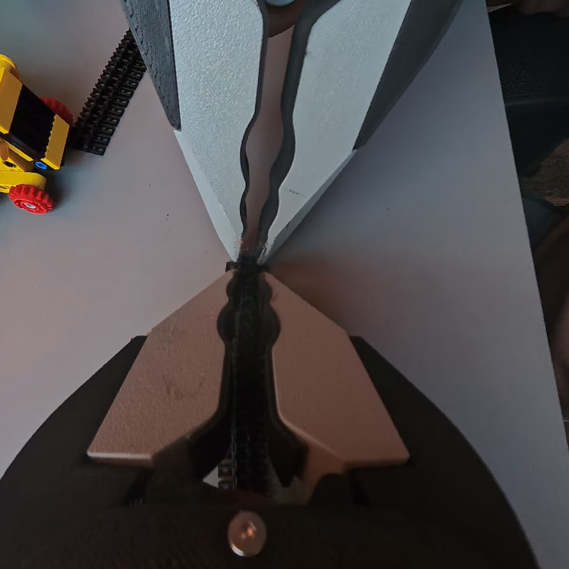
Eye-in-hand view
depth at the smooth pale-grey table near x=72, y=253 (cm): 15.3
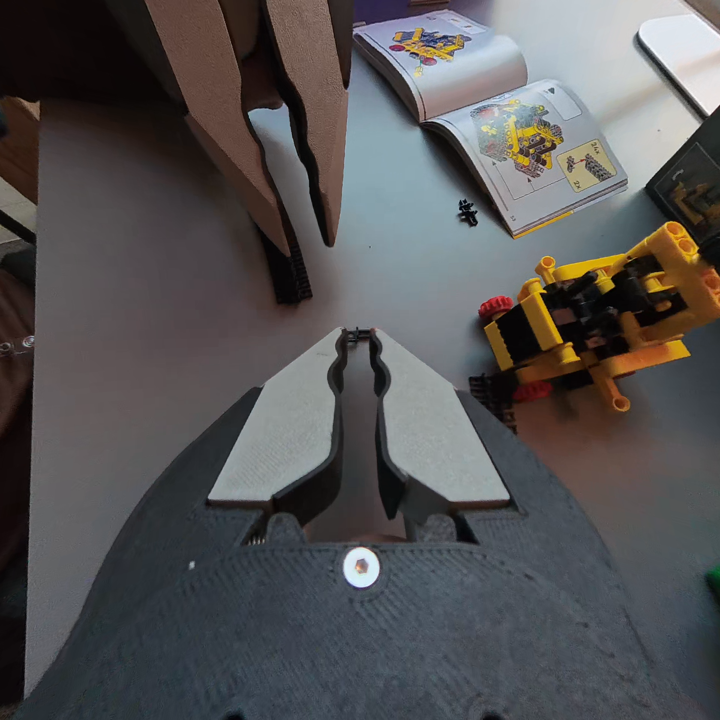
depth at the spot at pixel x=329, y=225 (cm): 15.1
